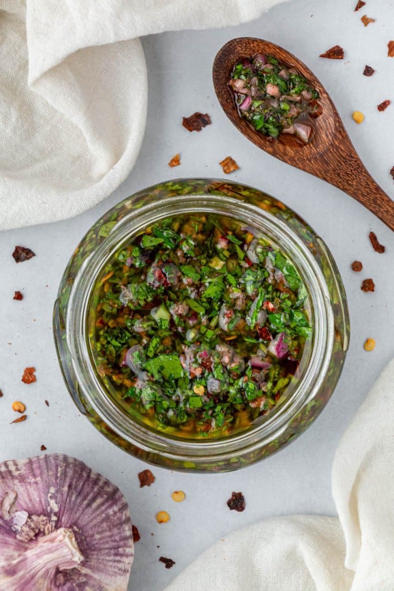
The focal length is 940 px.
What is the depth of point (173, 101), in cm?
33.3
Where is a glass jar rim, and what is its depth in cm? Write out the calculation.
Location: (165, 439)
Edges: (106, 422), (293, 231)
Size in pixels = √((293 − 106)² + (422 − 231)²) = 267 px
Actual size ≈ 8.8 cm
Depth = focal length × actual size ÷ size in pixels = 940 × 8.8 ÷ 267 = 31.0 cm
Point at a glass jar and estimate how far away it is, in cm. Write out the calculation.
Location: (285, 240)
Edges: (53, 311), (346, 337)
Size in pixels = √((346 − 53)² + (337 − 311)²) = 294 px
Actual size ≈ 9.7 cm
Depth = focal length × actual size ÷ size in pixels = 940 × 9.7 ÷ 294 = 31.0 cm
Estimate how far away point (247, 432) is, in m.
0.311
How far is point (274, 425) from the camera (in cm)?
30.7
